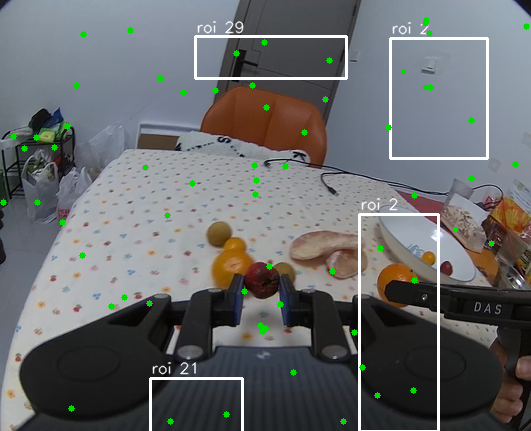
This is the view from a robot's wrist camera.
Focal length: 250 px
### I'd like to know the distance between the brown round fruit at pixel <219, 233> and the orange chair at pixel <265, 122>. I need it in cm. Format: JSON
{"result_cm": 78.1}

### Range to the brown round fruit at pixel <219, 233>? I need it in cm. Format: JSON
{"result_cm": 26.3}

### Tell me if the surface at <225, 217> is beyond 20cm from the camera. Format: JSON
{"result": true}

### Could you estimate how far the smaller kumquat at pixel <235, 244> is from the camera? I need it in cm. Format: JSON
{"result_cm": 24.7}

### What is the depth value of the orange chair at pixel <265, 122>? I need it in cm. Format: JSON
{"result_cm": 92.8}

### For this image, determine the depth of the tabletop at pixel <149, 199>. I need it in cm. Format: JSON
{"result_cm": 31.6}

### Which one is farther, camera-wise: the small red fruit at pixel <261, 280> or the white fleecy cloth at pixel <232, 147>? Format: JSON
{"result": "white fleecy cloth"}

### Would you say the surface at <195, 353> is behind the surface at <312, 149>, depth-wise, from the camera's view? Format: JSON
{"result": false}

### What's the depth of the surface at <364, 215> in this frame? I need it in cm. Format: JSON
{"result_cm": 44.8}

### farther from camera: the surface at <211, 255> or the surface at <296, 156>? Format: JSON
{"result": "surface at <296, 156>"}

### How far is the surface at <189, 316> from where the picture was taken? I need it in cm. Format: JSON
{"result_cm": 8.0}

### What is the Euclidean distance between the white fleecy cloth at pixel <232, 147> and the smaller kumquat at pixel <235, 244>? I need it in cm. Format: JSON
{"result_cm": 64.2}

